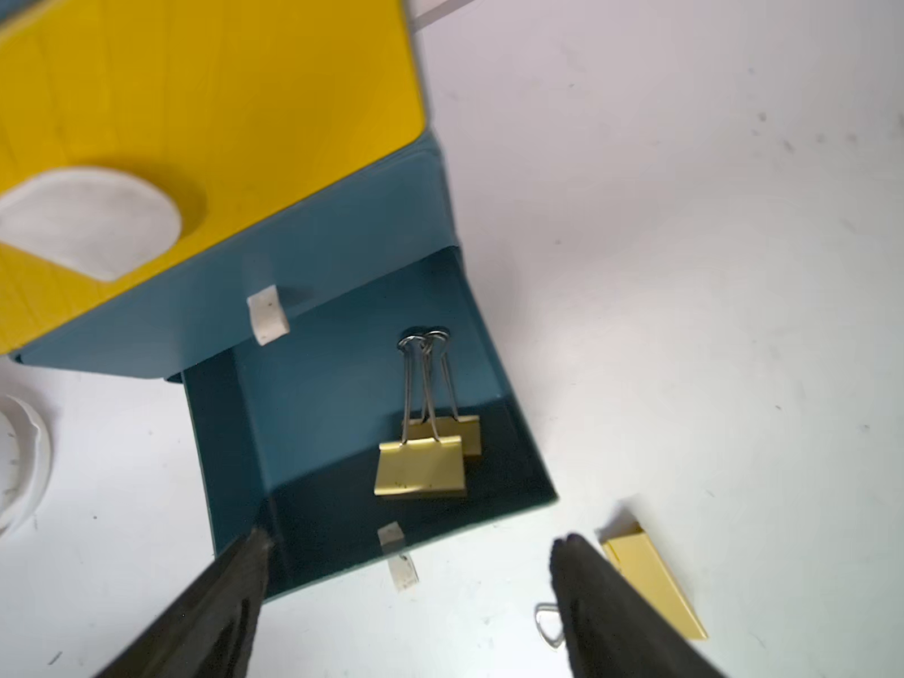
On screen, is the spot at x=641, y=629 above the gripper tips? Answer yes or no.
No
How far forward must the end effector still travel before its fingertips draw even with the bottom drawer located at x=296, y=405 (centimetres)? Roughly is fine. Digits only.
16
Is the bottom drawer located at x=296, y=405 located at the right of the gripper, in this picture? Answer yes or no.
No
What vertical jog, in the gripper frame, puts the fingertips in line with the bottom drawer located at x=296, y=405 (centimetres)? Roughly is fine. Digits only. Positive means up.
-8
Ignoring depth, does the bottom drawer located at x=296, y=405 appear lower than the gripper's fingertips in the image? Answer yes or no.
No
